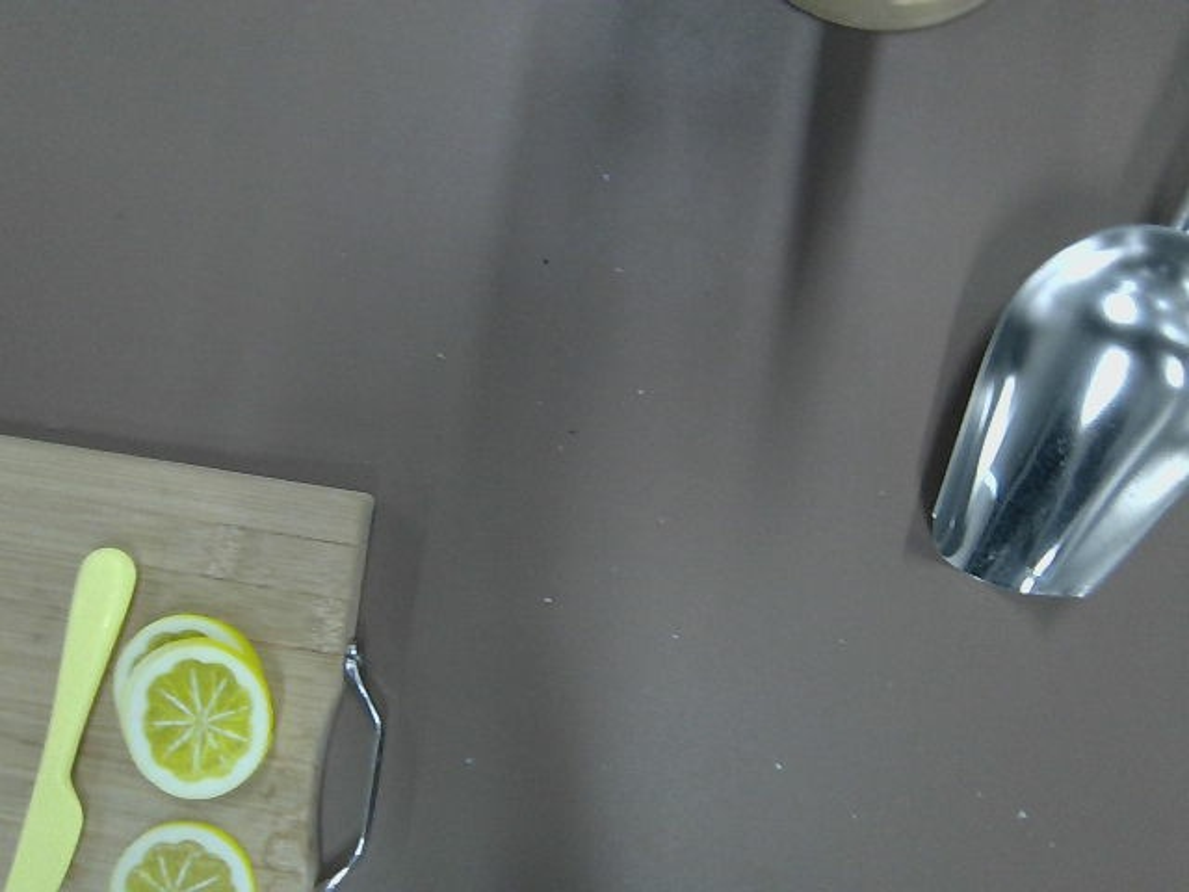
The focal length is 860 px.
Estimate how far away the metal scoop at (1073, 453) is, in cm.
32.6
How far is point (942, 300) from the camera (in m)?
0.36
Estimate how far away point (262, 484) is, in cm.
34.9
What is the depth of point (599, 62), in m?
0.36
